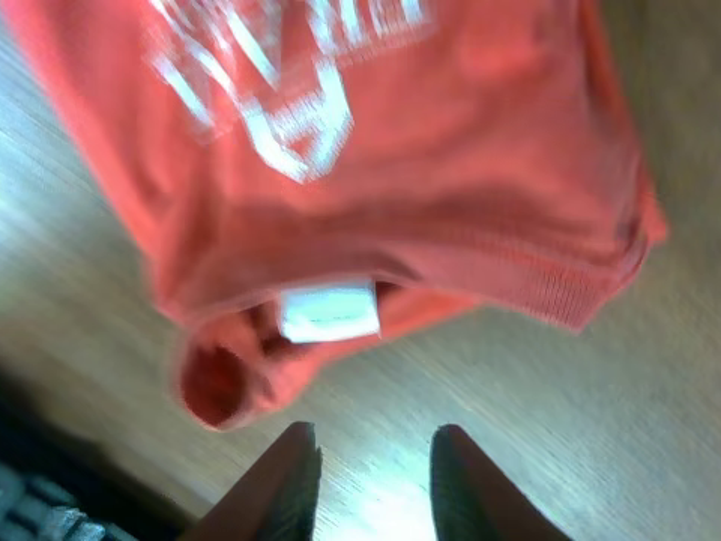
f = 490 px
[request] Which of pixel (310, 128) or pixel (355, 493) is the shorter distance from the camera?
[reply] pixel (310, 128)
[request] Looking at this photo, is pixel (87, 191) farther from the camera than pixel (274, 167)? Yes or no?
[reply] yes
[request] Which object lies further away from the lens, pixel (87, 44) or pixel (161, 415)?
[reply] pixel (161, 415)
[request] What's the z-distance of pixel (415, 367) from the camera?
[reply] 0.229 metres
